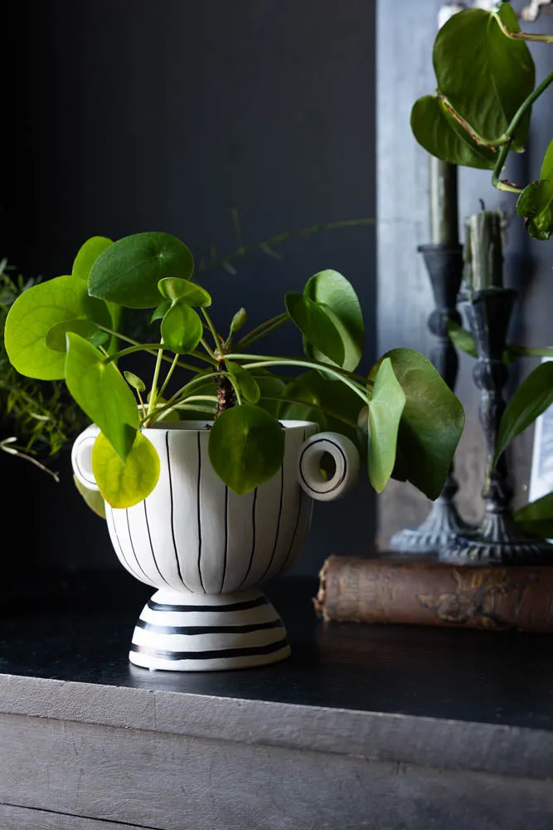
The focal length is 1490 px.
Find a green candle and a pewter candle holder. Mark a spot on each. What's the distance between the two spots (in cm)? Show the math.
Green candle: pixel (443, 202), depth ≈ 119.5 cm
Pewter candle holder: pixel (447, 367), depth ≈ 121.6 cm
Difference in the image plane ≈ 13.1 cm
Depth difference = 121.6 − 119.5 = 2.1 cm
Straight-line distance = √(difference in the image plane² + depth difference²) = √(13.1² + 2.1²) = 13.3 cm
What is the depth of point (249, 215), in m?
1.426
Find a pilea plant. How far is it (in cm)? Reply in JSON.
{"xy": [225, 372], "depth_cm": 95.1}
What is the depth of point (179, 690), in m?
0.907
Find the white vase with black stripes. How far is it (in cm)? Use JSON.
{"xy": [216, 545], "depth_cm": 94.8}
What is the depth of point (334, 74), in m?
1.381
